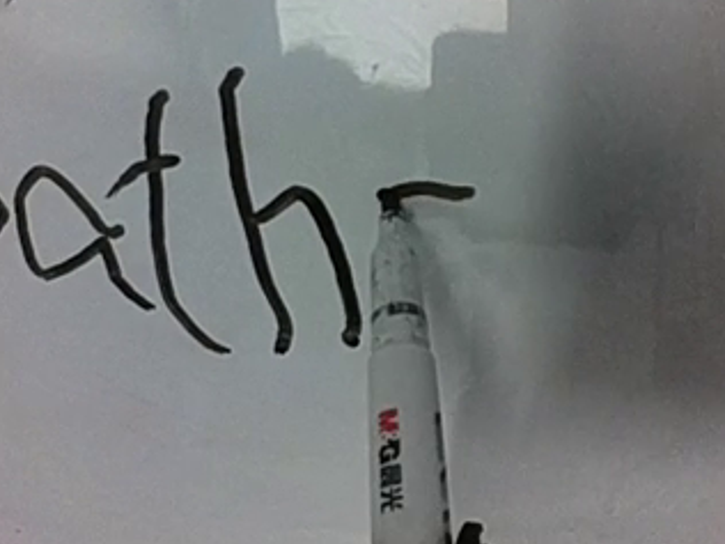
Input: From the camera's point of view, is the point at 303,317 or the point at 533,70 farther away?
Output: the point at 303,317
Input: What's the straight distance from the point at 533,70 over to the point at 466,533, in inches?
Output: 3 inches
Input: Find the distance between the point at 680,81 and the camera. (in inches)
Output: 5 inches
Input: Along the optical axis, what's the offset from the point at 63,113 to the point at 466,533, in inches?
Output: -2 inches
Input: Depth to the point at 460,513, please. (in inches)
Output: 7 inches
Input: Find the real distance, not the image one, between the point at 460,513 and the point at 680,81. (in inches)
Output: 4 inches
